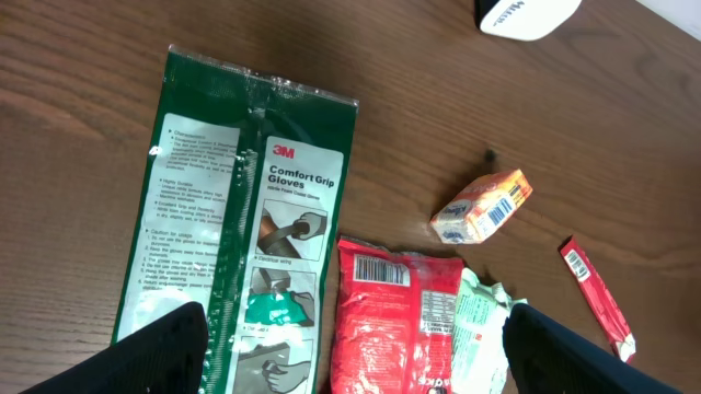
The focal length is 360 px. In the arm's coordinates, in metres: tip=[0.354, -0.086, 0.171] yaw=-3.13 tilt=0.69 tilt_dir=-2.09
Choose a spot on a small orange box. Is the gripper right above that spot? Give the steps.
Small orange box: pixel (487, 201)
Going straight down, the gripper lands at: (258, 273)
Error right in the picture ≈ 0.169 m
Error up in the picture ≈ 0.055 m
Picture right, in the arm's axes = (cos(yaw), sin(yaw)) = (cos(-3.13), sin(-3.13)) = (-1.000, -0.012)
Picture up, in the arm's axes = (-sin(yaw), cos(yaw)) = (0.012, -1.000)
Move = error right × picture right + error up × picture up = 0.169 × (-1.000, -0.012) + 0.055 × (0.012, -1.000) = (-0.168, -0.057) m
New position = tip + move = (0.354, -0.086) + (-0.168, -0.057) = (0.186, -0.143) m
Distance to move = √((-0.168)² + (-0.057)²) = 0.177 m
Lined up (within 0.02 m)? 0.177 ≥ 0.02, so no
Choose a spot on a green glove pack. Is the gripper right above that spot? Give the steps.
Green glove pack: pixel (249, 149)
Going straight down, the gripper lands at: (258, 273)
Error right in the picture ≈ -0.010 m
Error up in the picture ≈ 0.087 m
Picture right, in the arm's axes = (cos(yaw), sin(yaw)) = (cos(-3.13), sin(-3.13)) = (-1.000, -0.012)
Picture up, in the arm's axes = (-sin(yaw), cos(yaw)) = (0.012, -1.000)
Move = error right × picture right + error up × picture up = -0.010 × (-1.000, -0.012) + 0.087 × (0.012, -1.000) = (0.011, -0.087) m
New position = tip + move = (0.354, -0.086) + (0.011, -0.087) = (0.365, -0.173) m
Distance to move = √(0.011² + (-0.087)²) = 0.088 m
Lined up (within 0.02 m)? 0.088 ≥ 0.02, so no
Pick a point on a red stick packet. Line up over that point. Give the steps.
Red stick packet: pixel (602, 304)
Going straight down, the gripper lands at: (258, 273)
Error right in the picture ≈ 0.363 m
Error up in the picture ≈ -0.041 m
Picture right, in the arm's axes = (cos(yaw), sin(yaw)) = (cos(-3.13), sin(-3.13)) = (-1.000, -0.012)
Picture up, in the arm's axes = (-sin(yaw), cos(yaw)) = (0.012, -1.000)
Move = error right × picture right + error up × picture up = 0.363 × (-1.000, -0.012) + (-0.041) × (0.012, -1.000) = (-0.363, 0.037) m
New position = tip + move = (0.354, -0.086) + (-0.363, 0.037) = (-0.009, -0.049) m
Distance to move = √((-0.363)² + 0.037²) = 0.365 m
Already lined up (within 0.02 m)? 0.365 ≥ 0.02, so no
